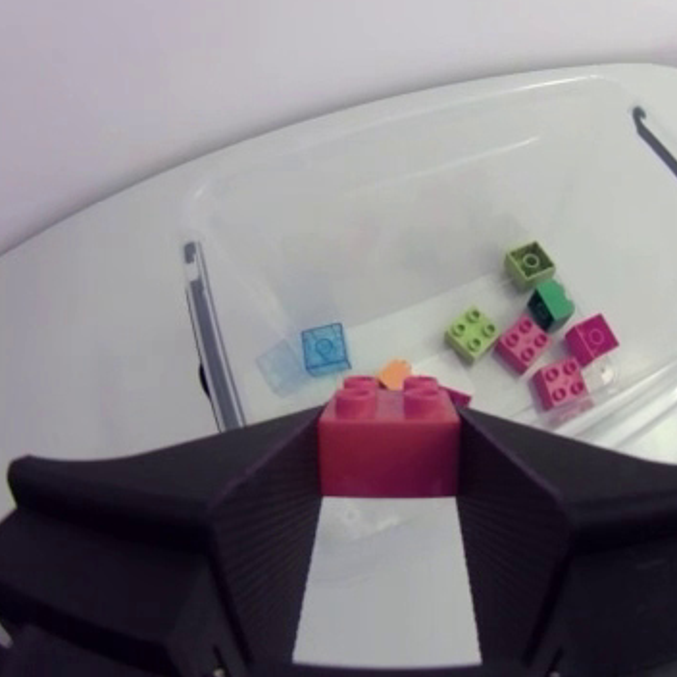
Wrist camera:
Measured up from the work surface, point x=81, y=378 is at 0.0 cm.
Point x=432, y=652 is 0.0 cm above the work surface.
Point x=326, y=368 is 2.0 cm above the work surface.
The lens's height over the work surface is 32.3 cm.
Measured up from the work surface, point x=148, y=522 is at 28.0 cm.
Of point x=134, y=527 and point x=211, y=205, point x=134, y=527 is higher.
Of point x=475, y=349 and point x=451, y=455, point x=451, y=455 is higher.
